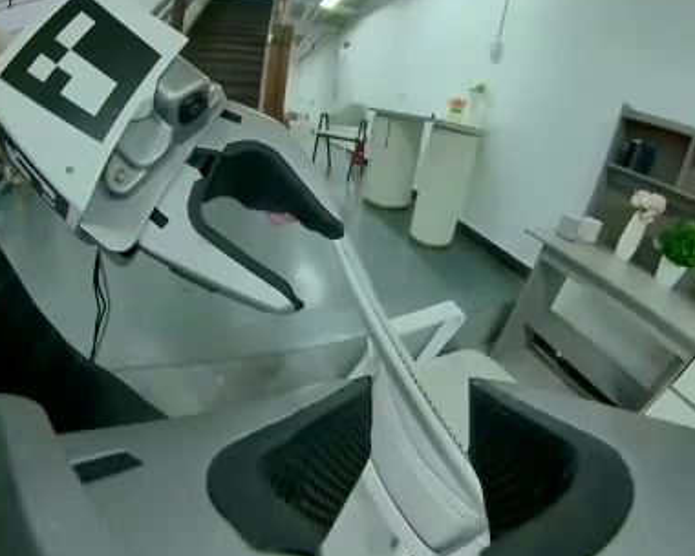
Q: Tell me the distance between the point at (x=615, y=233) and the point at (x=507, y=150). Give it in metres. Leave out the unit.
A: 0.81
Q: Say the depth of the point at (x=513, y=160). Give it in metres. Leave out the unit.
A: 1.32
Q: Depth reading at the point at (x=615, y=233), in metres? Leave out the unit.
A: 0.83
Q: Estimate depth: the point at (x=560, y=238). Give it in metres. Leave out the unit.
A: 0.84
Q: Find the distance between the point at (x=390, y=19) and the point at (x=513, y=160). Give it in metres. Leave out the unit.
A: 2.62
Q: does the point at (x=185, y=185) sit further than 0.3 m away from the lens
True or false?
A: false
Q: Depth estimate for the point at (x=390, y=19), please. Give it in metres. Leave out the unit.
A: 2.41
